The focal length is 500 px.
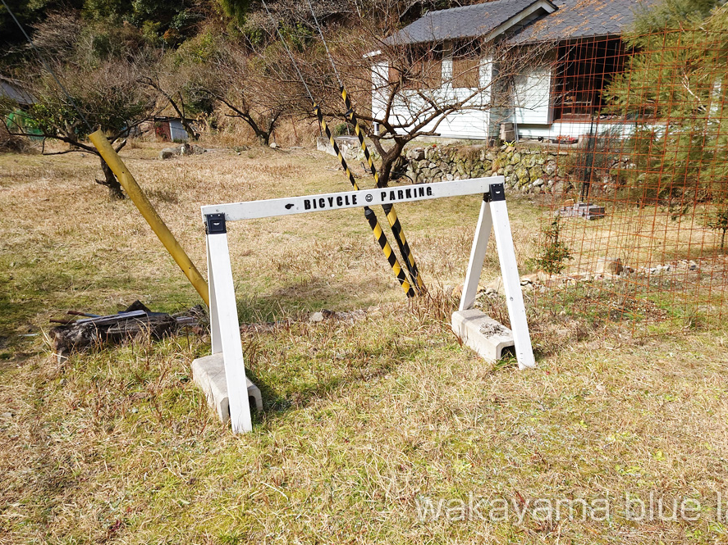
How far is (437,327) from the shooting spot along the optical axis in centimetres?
421

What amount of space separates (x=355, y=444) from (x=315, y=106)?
4.20m

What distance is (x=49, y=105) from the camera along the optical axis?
36.0 feet

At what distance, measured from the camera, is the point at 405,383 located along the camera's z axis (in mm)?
3395

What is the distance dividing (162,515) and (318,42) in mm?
14383

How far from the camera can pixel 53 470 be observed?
272cm

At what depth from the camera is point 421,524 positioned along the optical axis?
223cm

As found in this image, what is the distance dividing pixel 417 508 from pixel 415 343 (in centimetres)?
176

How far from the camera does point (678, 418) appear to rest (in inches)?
113

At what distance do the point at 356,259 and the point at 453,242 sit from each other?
1.53 m

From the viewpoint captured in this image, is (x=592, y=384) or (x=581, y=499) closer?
(x=581, y=499)

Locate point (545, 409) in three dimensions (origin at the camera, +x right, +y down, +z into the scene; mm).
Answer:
(1100, 831, 3025)

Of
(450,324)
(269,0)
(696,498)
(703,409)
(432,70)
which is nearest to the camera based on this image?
(696,498)

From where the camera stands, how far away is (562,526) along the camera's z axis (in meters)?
2.18

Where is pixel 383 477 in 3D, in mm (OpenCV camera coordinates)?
(100, 1026, 2514)

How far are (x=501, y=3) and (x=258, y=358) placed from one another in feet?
50.2

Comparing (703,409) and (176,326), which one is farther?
(176,326)

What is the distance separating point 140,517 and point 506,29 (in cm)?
1514

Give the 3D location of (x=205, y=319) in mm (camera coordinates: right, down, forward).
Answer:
(-1426, 422, 4572)

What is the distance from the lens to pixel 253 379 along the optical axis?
3534 millimetres

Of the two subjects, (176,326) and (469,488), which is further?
(176,326)

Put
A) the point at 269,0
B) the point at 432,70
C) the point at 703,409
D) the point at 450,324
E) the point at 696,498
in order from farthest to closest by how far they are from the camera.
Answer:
1. the point at 269,0
2. the point at 432,70
3. the point at 450,324
4. the point at 703,409
5. the point at 696,498

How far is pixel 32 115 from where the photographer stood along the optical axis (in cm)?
1105
